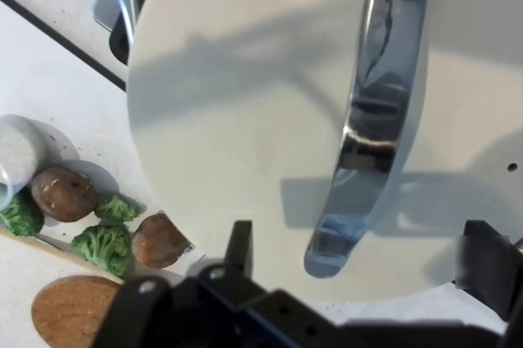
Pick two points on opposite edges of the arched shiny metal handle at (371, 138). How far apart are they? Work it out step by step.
Real span: about 2.1 cm
Opposite edges: (343, 132), (398, 145)
Span in pixels = sqrt((398 - 343)^2 + (145 - 132)^2) = 57 px
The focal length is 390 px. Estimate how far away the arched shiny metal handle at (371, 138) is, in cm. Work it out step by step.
Distance = focal length * real span / span in pixels = 390 * 2.1 / 57 = 14.4 cm
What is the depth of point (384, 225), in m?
0.189
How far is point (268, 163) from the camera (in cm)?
17.3
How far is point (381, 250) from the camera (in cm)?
19.7
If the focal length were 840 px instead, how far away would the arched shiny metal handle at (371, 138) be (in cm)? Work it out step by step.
Distance = focal length * real span / span in pixels = 840 * 2.1 / 57 = 30.9 cm
